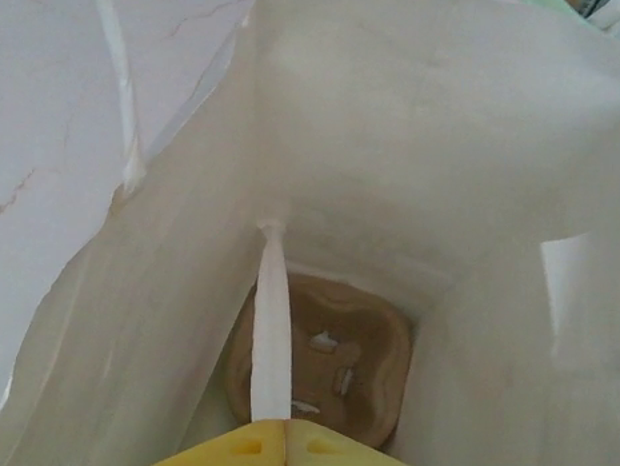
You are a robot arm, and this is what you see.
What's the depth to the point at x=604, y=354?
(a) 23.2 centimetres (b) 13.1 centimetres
(b) 13.1 centimetres

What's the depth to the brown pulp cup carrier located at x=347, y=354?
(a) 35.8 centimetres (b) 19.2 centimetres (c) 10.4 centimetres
(a) 35.8 centimetres

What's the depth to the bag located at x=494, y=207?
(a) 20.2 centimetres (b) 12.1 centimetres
(a) 20.2 centimetres

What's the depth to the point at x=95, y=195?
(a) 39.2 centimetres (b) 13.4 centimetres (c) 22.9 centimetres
(a) 39.2 centimetres

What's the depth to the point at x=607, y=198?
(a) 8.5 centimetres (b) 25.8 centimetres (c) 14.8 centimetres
(c) 14.8 centimetres

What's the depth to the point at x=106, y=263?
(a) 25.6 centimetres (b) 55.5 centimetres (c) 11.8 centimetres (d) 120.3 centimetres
(c) 11.8 centimetres

